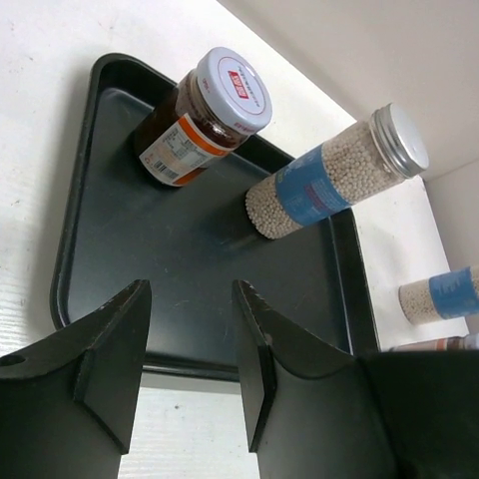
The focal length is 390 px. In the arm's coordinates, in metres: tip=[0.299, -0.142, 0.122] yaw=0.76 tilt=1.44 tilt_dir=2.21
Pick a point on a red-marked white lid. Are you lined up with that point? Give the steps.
Red-marked white lid: pixel (233, 89)
Going straight down, the gripper lands at: (68, 346)
Gap right in the image ≈ 0.038 m
Gap up in the image ≈ 0.152 m
Image right, in the arm's axes = (cos(yaw), sin(yaw)) = (cos(0.76), sin(0.76)) = (0.725, 0.689)
Image up, in the arm's axes = (-sin(yaw), cos(yaw)) = (-0.689, 0.725)
Move = gap right * image right + gap up * image up = 0.038 * (0.725, 0.689) + 0.152 * (-0.689, 0.725) = (-0.077, 0.136) m
Target = tip + move = (0.299, -0.142) + (-0.077, 0.136) = (0.222, -0.006) m
Length of the move = sqrt((-0.077)^2 + 0.136^2) = 0.156 m
Lined up (within 0.02 m)? 0.156 >= 0.02, so no
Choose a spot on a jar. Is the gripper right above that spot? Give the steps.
Jar: pixel (220, 105)
Going straight down, the gripper lands at: (68, 346)
Gap right in the image ≈ 0.032 m
Gap up in the image ≈ 0.137 m
Image right, in the arm's axes = (cos(yaw), sin(yaw)) = (cos(0.76), sin(0.76)) = (0.725, 0.689)
Image up, in the arm's axes = (-sin(yaw), cos(yaw)) = (-0.689, 0.725)
Move = gap right * image right + gap up * image up = 0.032 * (0.725, 0.689) + 0.137 * (-0.689, 0.725) = (-0.071, 0.121) m
Target = tip + move = (0.299, -0.142) + (-0.071, 0.121) = (0.228, -0.021) m
Length of the move = sqrt((-0.071)^2 + 0.121^2) = 0.140 m
Lined up (within 0.02 m)? 0.140 >= 0.02, so no
